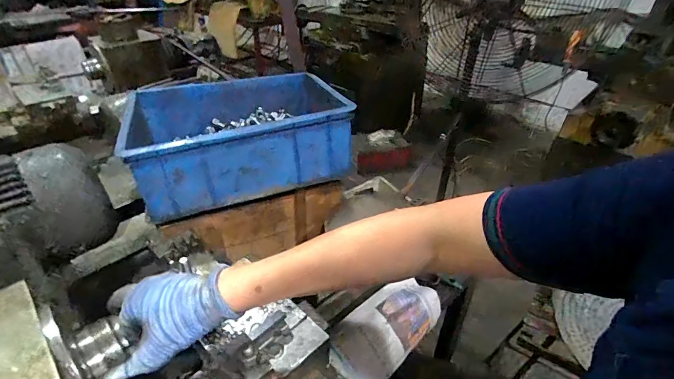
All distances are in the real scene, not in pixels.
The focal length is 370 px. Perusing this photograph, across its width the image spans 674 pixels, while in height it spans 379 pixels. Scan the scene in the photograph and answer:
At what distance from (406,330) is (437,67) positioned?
2379mm

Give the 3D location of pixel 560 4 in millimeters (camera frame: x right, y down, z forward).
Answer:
(780, -646, 1291)

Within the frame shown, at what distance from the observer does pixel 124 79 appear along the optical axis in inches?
46.43

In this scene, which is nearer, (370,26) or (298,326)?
(298,326)

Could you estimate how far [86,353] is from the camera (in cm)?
36.3

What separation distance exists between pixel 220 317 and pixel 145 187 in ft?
1.156

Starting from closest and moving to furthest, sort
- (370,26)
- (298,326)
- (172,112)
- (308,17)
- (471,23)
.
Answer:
(298,326), (172,112), (471,23), (370,26), (308,17)

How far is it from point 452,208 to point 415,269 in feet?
0.233

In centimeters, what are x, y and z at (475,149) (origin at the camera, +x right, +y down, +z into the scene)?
(98.3, -28.6, 263.2)

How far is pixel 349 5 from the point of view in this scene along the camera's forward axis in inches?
100.52

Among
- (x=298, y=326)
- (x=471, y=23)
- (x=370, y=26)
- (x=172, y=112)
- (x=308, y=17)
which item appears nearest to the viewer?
(x=298, y=326)

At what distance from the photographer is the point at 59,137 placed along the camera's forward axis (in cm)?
109.0

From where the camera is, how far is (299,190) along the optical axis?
0.721m

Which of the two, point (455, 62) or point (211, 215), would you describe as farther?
point (455, 62)

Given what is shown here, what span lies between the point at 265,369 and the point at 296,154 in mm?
396

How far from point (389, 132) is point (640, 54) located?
4.280 ft

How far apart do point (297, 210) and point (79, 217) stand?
369 mm

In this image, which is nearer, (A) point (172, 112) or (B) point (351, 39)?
(A) point (172, 112)

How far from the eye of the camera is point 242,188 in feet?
2.247

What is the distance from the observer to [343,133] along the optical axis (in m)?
0.693

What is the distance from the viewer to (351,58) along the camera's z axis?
262.0 cm

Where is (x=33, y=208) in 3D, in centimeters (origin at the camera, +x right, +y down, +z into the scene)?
(-45.2, 2.8, 55.2)

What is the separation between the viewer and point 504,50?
2081 mm
